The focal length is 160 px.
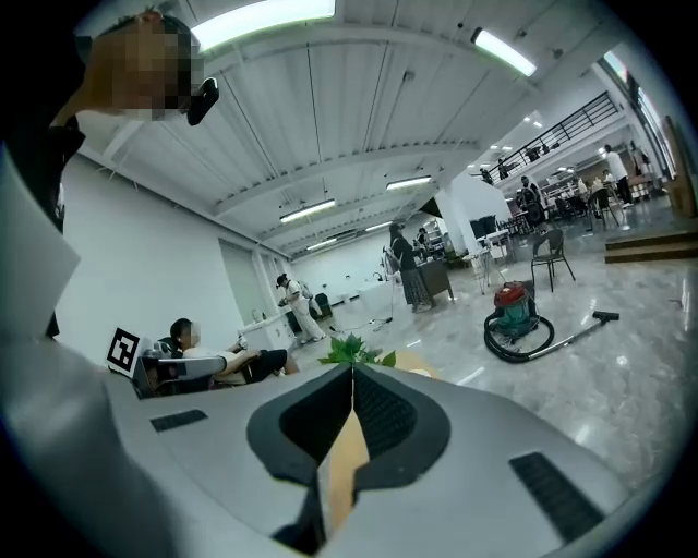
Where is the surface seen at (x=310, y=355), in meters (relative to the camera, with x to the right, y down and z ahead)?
(-0.680, 1.240, 2.551)

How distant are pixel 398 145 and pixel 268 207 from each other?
2.764m

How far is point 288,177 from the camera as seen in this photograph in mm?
2261

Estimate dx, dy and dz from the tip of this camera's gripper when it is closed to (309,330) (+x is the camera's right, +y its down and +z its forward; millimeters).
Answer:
(-859, 971, 3146)

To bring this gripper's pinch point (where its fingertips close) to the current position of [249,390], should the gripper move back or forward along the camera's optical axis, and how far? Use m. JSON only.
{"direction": "back", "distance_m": 0.046}

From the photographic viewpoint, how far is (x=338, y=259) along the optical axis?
5034mm

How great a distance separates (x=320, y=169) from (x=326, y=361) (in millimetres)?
2717

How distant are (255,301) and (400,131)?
170.51 inches

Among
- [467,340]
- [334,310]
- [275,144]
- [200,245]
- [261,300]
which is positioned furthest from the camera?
[334,310]

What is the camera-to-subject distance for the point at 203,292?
1794mm

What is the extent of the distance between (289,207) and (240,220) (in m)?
1.097

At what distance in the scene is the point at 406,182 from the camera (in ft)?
10.856

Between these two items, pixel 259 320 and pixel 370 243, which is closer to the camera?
pixel 259 320

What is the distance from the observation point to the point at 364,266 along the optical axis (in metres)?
5.060

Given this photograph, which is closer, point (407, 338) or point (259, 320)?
point (407, 338)

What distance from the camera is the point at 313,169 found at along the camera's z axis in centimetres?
229.4

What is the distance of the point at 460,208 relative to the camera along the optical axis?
405.0cm

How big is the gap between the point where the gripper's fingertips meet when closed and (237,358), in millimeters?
1507

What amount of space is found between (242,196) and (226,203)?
314 millimetres

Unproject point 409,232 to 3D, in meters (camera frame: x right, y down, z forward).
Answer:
(1.874, -1.562, 5.045)

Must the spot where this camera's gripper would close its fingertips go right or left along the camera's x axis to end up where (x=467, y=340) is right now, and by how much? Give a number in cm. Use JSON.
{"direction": "right", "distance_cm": 116.8}

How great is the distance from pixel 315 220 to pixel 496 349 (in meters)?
4.275

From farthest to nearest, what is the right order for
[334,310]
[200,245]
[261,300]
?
[334,310], [261,300], [200,245]

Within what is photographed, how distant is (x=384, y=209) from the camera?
4737 mm

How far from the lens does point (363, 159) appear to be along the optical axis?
2366 mm

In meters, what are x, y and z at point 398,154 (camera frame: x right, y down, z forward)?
(0.826, -2.225, 2.413)

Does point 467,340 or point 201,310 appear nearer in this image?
point 467,340
